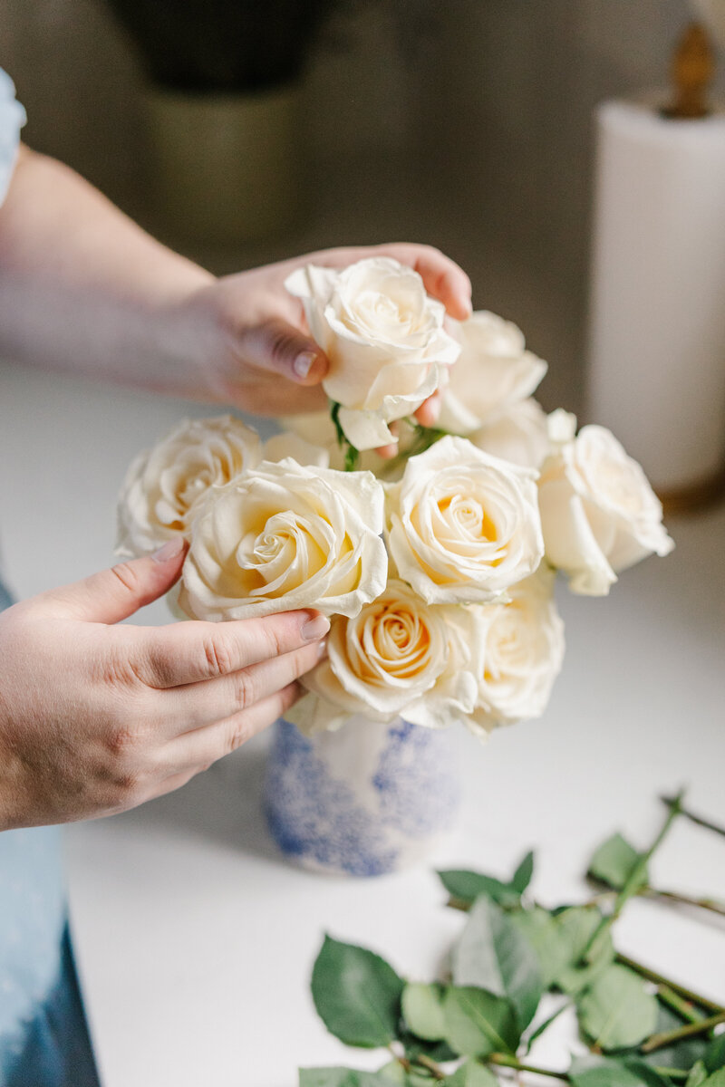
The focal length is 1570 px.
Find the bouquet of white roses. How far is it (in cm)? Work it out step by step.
Location: (405, 515)
Opposite edges: (136, 458), (662, 554)
Size in the image = sqrt((662 - 136)^2 + (554 - 458)^2) = 535 px
Physical size: about 21.5 cm
Depth = focal length * physical size / size in the image = 1570 * 21.5 / 535 = 63.1 cm
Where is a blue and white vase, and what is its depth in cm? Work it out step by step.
Location: (360, 794)
Opposite edges: (265, 803), (458, 788)
Size in the image = sqrt((458 - 265)^2 + (803 - 788)^2) = 194 px
Physical size: about 9.3 cm
Depth = focal length * physical size / size in the image = 1570 * 9.3 / 194 = 75.3 cm
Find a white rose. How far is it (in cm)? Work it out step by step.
Location: (286, 544)
Opposite edges: (184, 571), (381, 518)
Size in the image = sqrt((381 - 184)^2 + (571 - 518)^2) = 204 px
Physical size: about 7.7 cm
Depth = focal length * physical size / size in the image = 1570 * 7.7 / 204 = 59.3 cm
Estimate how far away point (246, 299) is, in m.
0.725
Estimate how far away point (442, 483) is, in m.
0.617
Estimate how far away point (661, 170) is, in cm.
96.8
